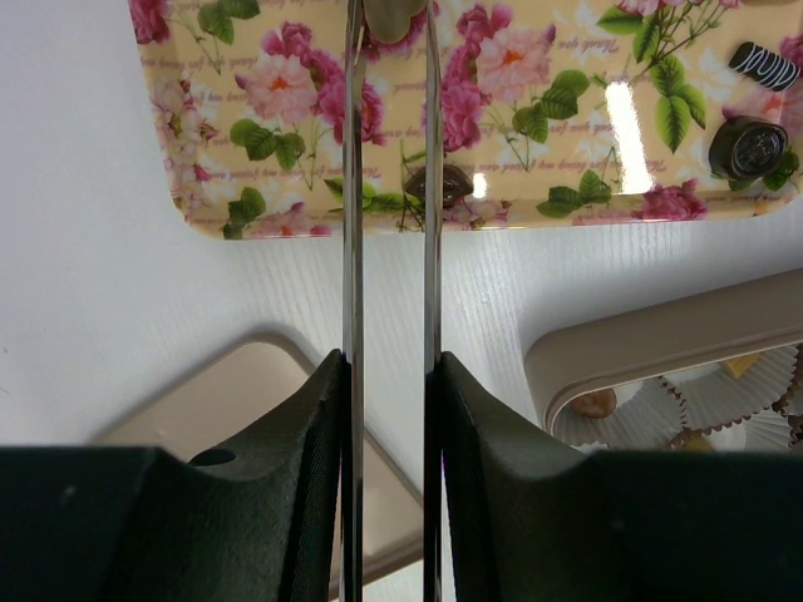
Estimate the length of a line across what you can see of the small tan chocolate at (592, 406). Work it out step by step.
True span ≈ 2.0 cm
Endpoints: (578, 411), (615, 400)
Apparent span = √((615 − 578)² + (411 − 400)²) = 39 px
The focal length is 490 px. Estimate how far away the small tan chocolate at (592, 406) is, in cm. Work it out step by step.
Distance = focal length × true span / apparent span = 490 × 2.0 / 39 = 25.1 cm
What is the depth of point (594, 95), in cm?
22.1
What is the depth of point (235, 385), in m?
0.295
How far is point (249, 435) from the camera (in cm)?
8.5
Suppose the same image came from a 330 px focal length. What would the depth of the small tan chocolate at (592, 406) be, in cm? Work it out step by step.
Distance = focal length × true span / apparent span = 330 × 2.0 / 39 = 16.9 cm
